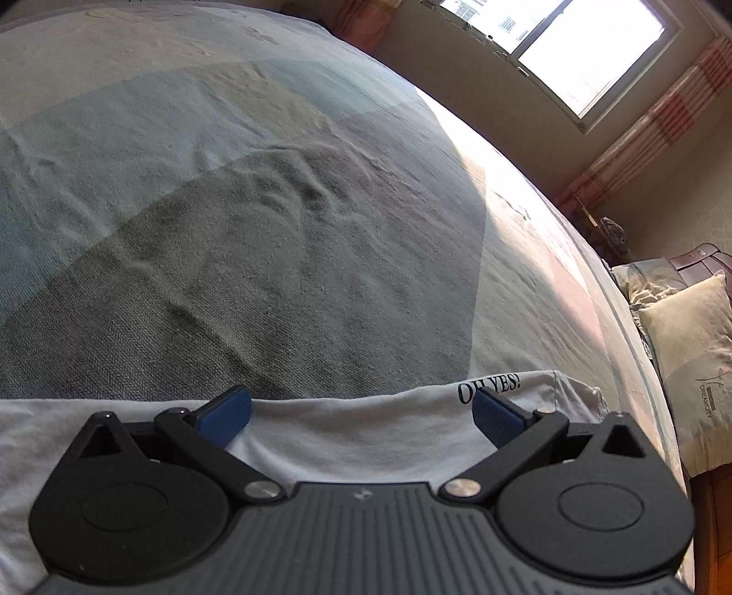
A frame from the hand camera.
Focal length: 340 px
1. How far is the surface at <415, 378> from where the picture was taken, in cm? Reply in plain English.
21.0 cm from the camera.
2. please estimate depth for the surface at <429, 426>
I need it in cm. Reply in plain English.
That's 19.0 cm.
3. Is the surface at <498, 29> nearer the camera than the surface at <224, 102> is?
nope
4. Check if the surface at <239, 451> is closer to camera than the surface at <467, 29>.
yep
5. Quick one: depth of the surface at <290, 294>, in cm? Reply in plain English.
19.5 cm, roughly.
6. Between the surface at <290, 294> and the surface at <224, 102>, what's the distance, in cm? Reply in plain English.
Somewhere around 24.1 cm.
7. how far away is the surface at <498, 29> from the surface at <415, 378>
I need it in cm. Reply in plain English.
Best guess: 252.6 cm.
